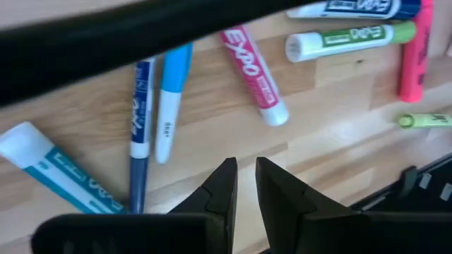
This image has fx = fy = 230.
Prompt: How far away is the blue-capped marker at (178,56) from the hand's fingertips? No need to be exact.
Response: Around 7cm to the blue-capped marker at (178,56).

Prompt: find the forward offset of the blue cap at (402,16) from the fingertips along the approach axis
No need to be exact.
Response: 10cm or so.

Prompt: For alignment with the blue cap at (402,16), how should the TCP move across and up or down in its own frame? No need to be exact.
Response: Move the gripper 13cm right and 8cm up.

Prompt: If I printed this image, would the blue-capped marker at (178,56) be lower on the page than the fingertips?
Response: No.

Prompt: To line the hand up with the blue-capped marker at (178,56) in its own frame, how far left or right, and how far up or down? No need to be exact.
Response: Go 4cm left and 5cm up.

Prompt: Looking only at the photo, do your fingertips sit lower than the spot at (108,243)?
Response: No.

